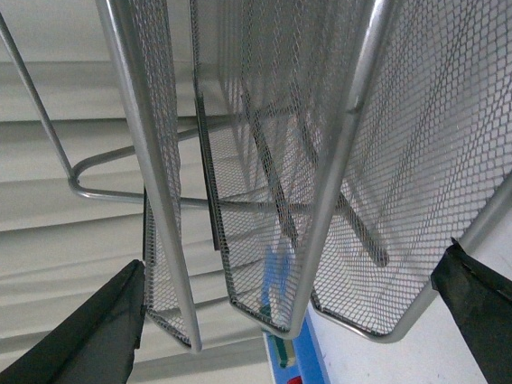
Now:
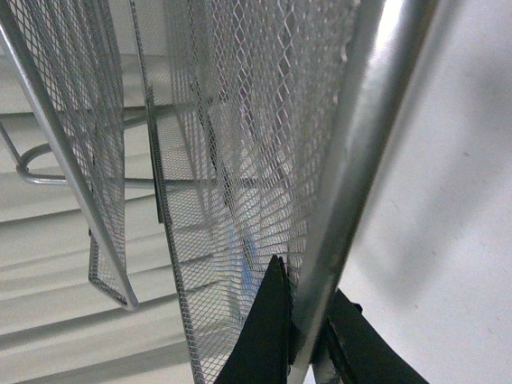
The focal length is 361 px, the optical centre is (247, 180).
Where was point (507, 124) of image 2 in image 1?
out of view
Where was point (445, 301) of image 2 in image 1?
out of view
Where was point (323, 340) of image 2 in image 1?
on the gripper
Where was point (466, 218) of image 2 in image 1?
out of view
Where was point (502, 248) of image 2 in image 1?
out of view
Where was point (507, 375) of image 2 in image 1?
out of view
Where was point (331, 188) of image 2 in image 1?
moved
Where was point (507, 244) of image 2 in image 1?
out of view
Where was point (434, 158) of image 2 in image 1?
out of view
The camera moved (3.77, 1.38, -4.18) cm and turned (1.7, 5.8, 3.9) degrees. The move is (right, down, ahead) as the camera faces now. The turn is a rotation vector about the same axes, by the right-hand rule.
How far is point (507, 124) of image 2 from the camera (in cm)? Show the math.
Same point in image 1: out of view, so can't triangulate
Estimated depth ≈ 12.4 cm
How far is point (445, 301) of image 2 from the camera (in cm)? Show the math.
Same point in image 1: out of view, so can't triangulate
Estimated depth ≈ 16.7 cm
